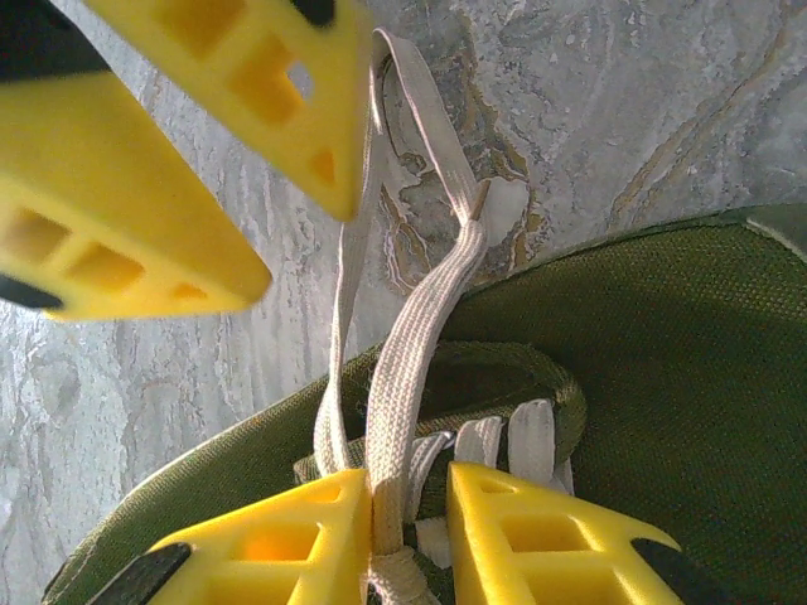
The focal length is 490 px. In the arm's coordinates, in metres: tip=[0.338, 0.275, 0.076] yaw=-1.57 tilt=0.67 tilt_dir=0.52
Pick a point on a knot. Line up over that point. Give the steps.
Knot: pixel (396, 576)
Where the gripper would land: (410, 489)
Gap right in the picture ≈ -0.002 m
Gap up in the picture ≈ -0.016 m
Picture right, in the arm's axes = (cos(yaw), sin(yaw)) = (cos(-1.57), sin(-1.57)) = (0.001, -1.000)
Picture up, in the arm's axes = (-sin(yaw), cos(yaw)) = (1.000, 0.001)
Move = gap right × picture right + gap up × picture up = -0.002 × (0.001, -1.000) + (-0.016) × (1.000, 0.001) = (-0.016, 0.002) m
Target = tip + move = (0.338, 0.275) + (-0.016, 0.002) = (0.322, 0.277) m
Length of the move = √((-0.016)² + 0.002²) = 0.016 m
Lined up to begin with (within 0.02 m)? 0.016 < 0.02, so yes
